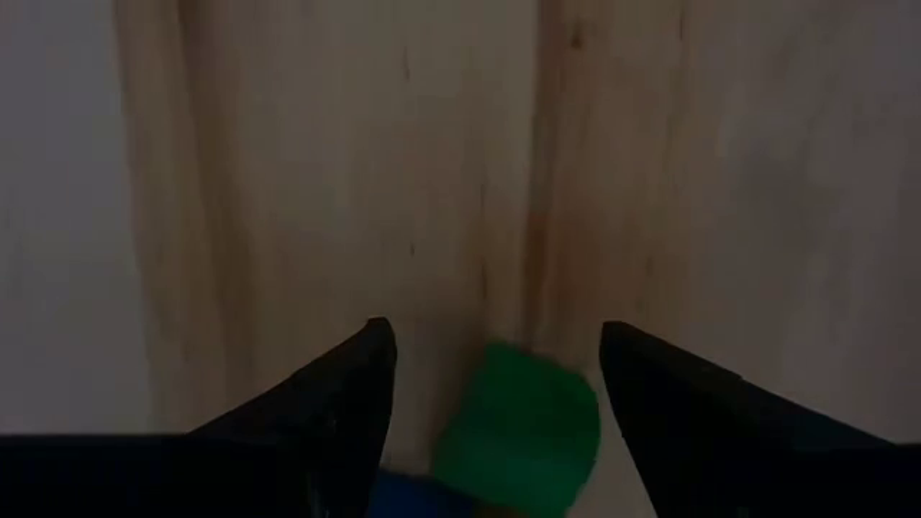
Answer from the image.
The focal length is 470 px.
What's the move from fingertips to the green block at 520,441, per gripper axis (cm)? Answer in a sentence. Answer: From the current fingertip position, the green block at 520,441 is reached by moving 0.2 centimetres right, 1.6 centimetres down and 1.3 centimetres back.
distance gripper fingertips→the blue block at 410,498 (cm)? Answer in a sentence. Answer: Distance from the claw tips to the blue block at 410,498 is estimated at 4.8 centimetres.
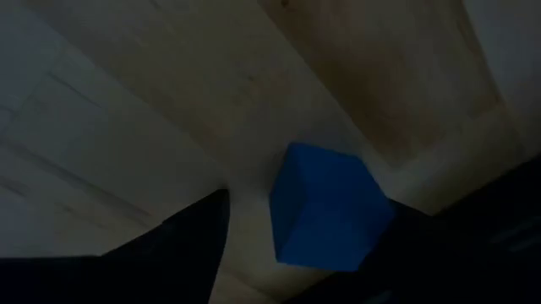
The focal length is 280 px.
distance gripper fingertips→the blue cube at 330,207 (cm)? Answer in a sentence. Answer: Distance from the claw tips to the blue cube at 330,207 is estimated at 2.7 centimetres.
